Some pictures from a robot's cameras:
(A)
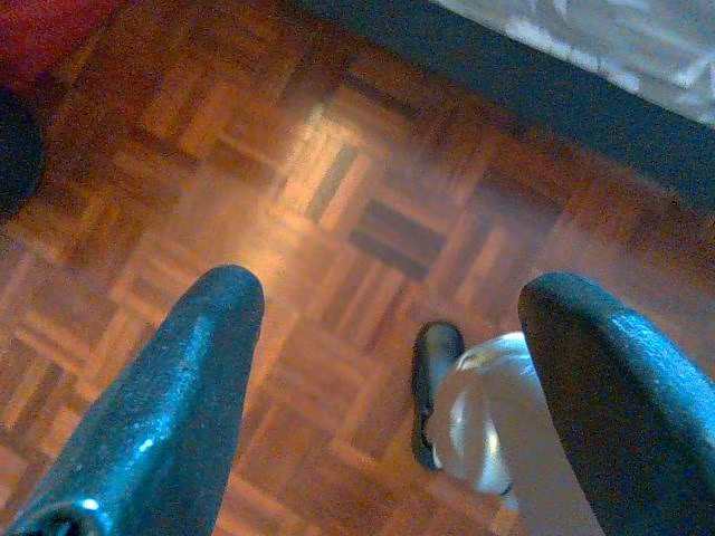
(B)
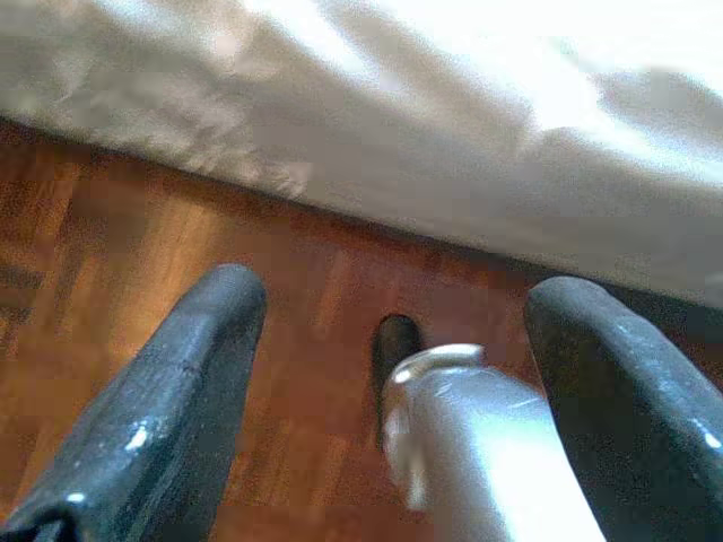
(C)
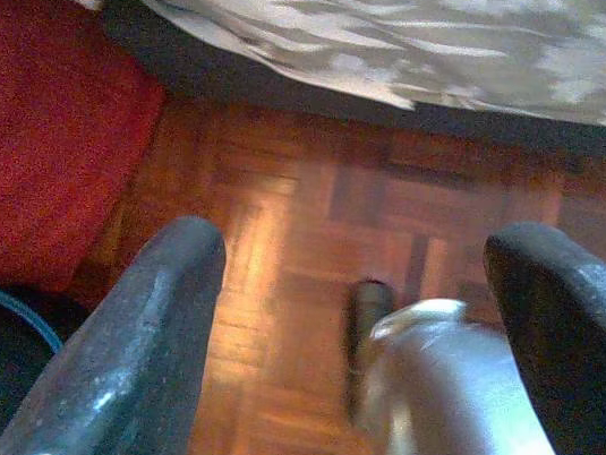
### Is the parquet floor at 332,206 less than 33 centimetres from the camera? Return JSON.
{"answer": false}

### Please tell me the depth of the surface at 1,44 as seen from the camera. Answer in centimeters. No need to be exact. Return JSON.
{"answer_cm": 42}

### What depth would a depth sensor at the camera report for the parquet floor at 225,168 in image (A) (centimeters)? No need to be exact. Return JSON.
{"answer_cm": 69}

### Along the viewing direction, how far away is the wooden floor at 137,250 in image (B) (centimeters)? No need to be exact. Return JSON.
{"answer_cm": 70}

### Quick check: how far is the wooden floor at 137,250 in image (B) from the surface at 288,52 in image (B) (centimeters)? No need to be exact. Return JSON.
{"answer_cm": 53}

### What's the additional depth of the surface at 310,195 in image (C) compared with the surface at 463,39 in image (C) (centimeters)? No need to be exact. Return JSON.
{"answer_cm": 32}

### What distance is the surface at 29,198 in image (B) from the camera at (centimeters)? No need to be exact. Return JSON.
{"answer_cm": 72}

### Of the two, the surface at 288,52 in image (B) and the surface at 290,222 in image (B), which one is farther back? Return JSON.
{"answer": "surface at 290,222 in image (B)"}

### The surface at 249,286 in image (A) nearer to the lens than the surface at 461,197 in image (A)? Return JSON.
{"answer": true}

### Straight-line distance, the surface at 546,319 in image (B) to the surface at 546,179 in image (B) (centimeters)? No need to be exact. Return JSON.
{"answer_cm": 20}

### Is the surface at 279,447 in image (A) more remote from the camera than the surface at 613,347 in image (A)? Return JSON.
{"answer": true}

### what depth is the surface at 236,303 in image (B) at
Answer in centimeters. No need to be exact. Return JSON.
{"answer_cm": 8}

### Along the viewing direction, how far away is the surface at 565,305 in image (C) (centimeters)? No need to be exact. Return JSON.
{"answer_cm": 7}

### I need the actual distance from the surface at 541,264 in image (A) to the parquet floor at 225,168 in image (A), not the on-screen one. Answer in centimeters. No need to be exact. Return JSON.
{"answer_cm": 50}

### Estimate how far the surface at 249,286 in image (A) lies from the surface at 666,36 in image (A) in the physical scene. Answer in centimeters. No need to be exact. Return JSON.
{"answer_cm": 45}

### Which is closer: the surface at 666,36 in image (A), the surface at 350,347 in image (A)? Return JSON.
{"answer": "surface at 666,36 in image (A)"}

